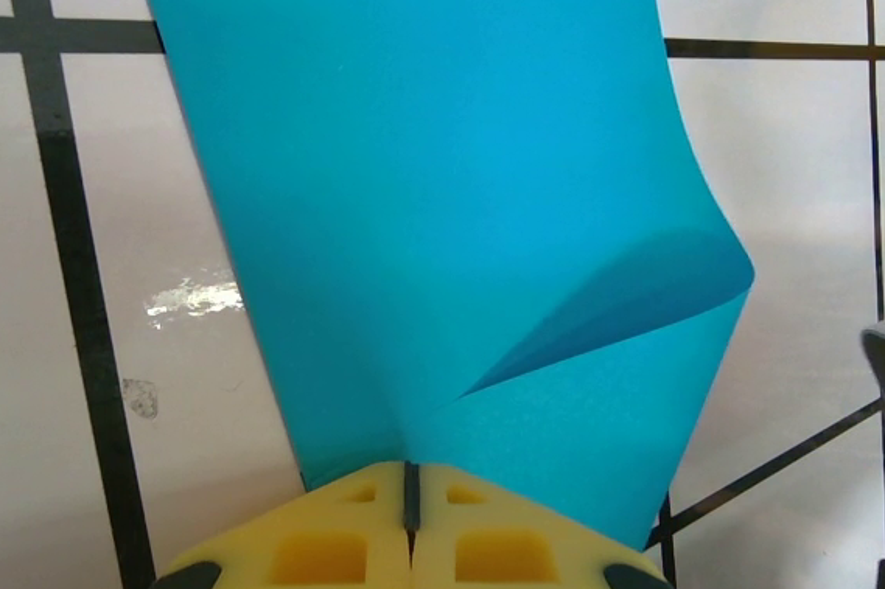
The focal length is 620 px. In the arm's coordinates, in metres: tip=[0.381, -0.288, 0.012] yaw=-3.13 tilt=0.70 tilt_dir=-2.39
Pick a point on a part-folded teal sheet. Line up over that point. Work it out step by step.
Part-folded teal sheet: at (493, 268)
Going straight down, the gripper lands at: (402, 488)
Error right in the image ≈ 0.017 m
Error up in the image ≈ 0.034 m
Image right, in the arm's axes = (cos(yaw), sin(yaw)) = (cos(-3.13), sin(-3.13)) = (-1.000, -0.012)
Image up, in the arm's axes = (-sin(yaw), cos(yaw)) = (0.012, -1.000)
Move = error right × image right + error up × image up = 0.017 × (-1.000, -0.012) + 0.034 × (0.012, -1.000) = (-0.017, -0.034) m
Target = tip + move = (0.381, -0.288) + (-0.017, -0.034) = (0.364, -0.322) m
Distance to move = √((-0.017)² + (-0.034)²) = 0.038 m
Lined up before moving (within 0.02 m)? 0.038 ≥ 0.02, so no
